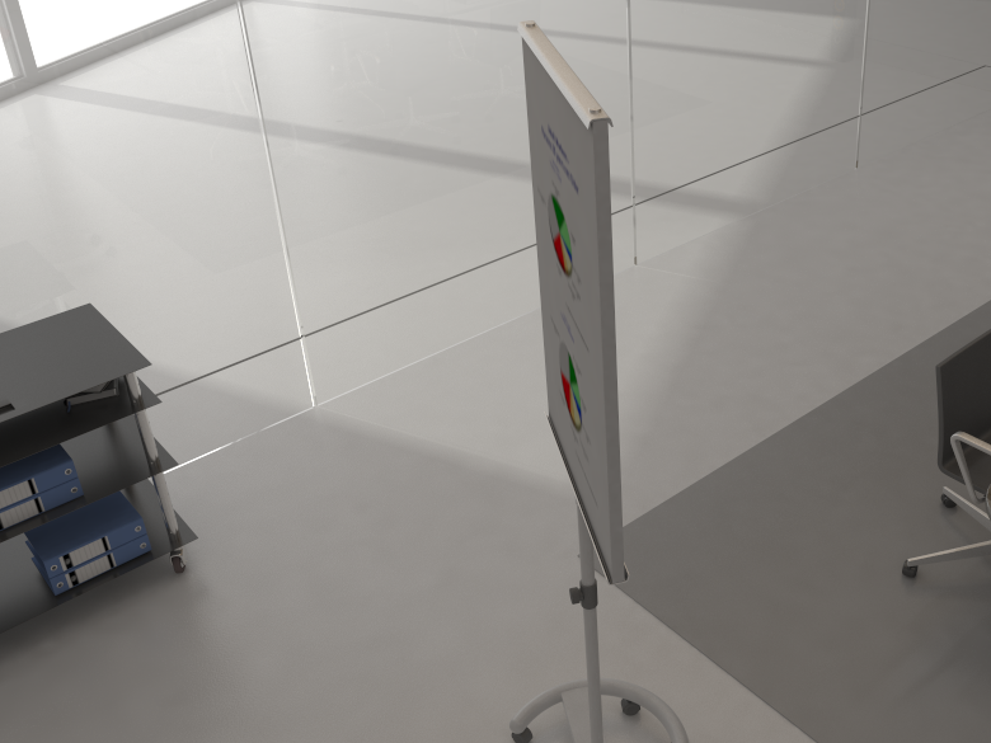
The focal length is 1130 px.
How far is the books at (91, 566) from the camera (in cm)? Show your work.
Edges: (50, 587), (149, 543)
Actual size: about 37.4 cm
Apparent size = sqrt((149 - 50)^2 + (587 - 543)^2) = 108 px
Distance = focal length * actual size / apparent size = 1130 * 37.4 / 108 = 391.3 cm
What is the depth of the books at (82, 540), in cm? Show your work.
Edges: (34, 559), (137, 512)
Actual size: about 38.9 cm
Apparent size = sqrt((137 - 34)^2 + (559 - 512)^2) = 113 px
Distance = focal length * actual size / apparent size = 1130 * 38.9 / 113 = 389.0 cm
